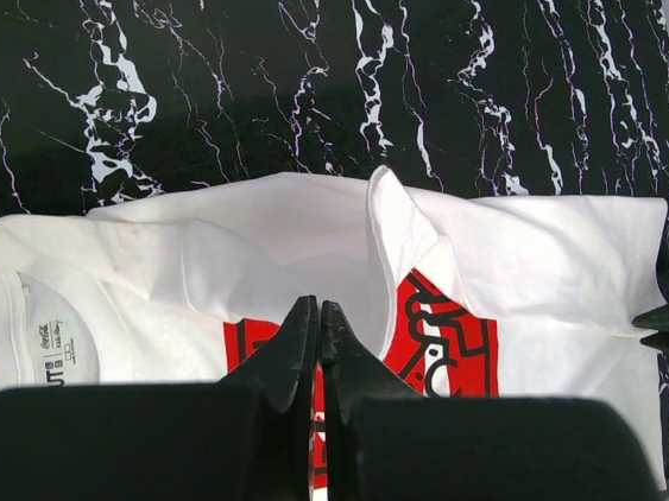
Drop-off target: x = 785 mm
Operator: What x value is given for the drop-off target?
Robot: The drop-off target's x value is 785 mm.
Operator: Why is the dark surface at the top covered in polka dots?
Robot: It isn't polka-dotted; it has white, marble-like veins running through it.
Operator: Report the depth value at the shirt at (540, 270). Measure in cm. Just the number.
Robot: 46.3
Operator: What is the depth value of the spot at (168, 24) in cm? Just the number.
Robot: 34.8
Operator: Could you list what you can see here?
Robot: I can see a white shirt with a red and black graphic, a black marble-patterned surface, and dark gripper fingers.
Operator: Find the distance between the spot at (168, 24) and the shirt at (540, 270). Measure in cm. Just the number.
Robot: 40.0
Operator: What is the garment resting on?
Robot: A black surface with a marble pattern
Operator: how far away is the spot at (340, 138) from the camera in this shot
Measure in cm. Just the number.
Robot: 39.5
